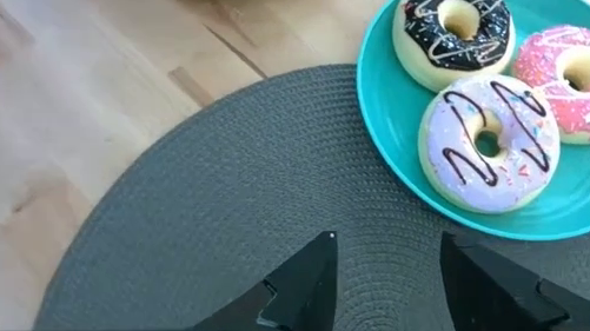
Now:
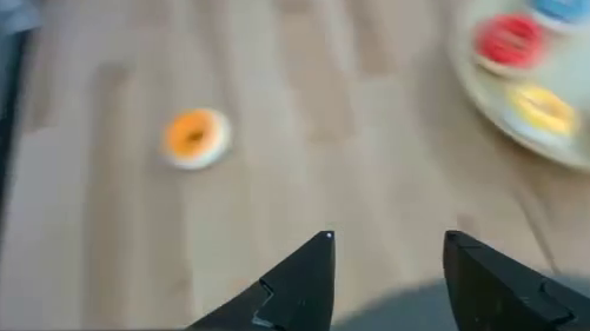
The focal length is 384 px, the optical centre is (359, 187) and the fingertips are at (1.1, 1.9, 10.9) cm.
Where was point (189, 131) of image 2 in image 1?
out of view
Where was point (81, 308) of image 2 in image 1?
out of view
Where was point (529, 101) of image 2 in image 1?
out of view
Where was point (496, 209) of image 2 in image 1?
[199, 51]
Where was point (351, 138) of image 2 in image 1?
[28, 46]
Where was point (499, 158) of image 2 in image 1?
[184, 9]
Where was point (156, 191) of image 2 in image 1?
out of view
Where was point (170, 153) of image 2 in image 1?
out of view
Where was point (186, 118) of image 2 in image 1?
out of view
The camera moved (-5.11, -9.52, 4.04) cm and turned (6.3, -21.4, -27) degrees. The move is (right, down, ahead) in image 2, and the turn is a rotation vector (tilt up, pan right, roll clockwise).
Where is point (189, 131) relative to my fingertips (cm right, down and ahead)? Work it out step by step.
Same point in image 1: out of view, so can't triangulate
Depth by eye: about 28.1 cm
Right of the camera = (x - centre x) * depth / focal length = (189 - 359) * 28.1 / 384 = -12.4 cm
Down from the camera = (y - centre y) * depth / focal length = (131 - 187) * 28.1 / 384 = -4.1 cm
From the fingertips = (right, down, depth) - fingertips = (-12.4, -4.1, 28.1) - (1.1, 1.9, 10.9) = (-13.5, -6.0, 17.2) cm
Between the fingers? no
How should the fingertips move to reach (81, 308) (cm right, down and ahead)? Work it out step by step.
Same point in image 1: out of view, so can't triangulate
Depth by eye: about 25.3 cm
Right of the camera: about -18.5 cm
Down from the camera: about 8.0 cm
From the fingertips = (right, down, depth) - fingertips = (-18.5, 8.0, 25.3) - (1.1, 1.9, 10.9) = (-19.6, 6.1, 14.4) cm
Between the fingers? no
